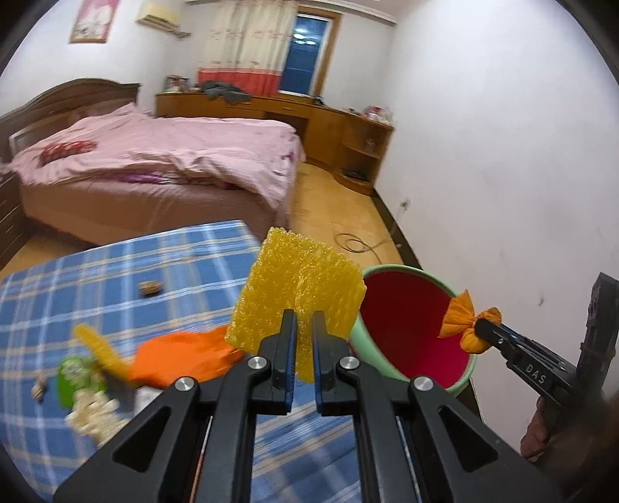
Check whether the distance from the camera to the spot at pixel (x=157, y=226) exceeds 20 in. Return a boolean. true
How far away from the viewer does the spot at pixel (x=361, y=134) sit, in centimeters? approx. 237.0 cm
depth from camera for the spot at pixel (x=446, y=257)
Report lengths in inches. approx. 43.3 in
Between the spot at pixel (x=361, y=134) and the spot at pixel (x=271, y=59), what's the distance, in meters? approx. 1.689 m
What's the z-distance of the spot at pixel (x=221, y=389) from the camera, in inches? approx. 2.4 in
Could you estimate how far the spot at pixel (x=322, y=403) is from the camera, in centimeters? approx. 6.5 cm
